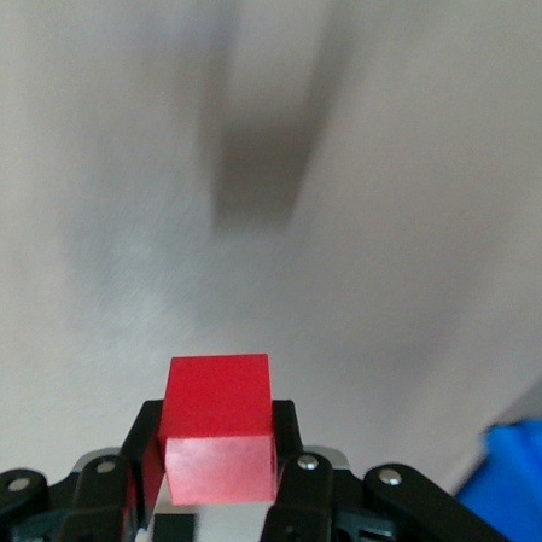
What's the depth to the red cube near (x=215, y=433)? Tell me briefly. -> Roughly 5.7 inches from the viewpoint.
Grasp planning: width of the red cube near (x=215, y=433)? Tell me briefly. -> Something like 1.4 inches.
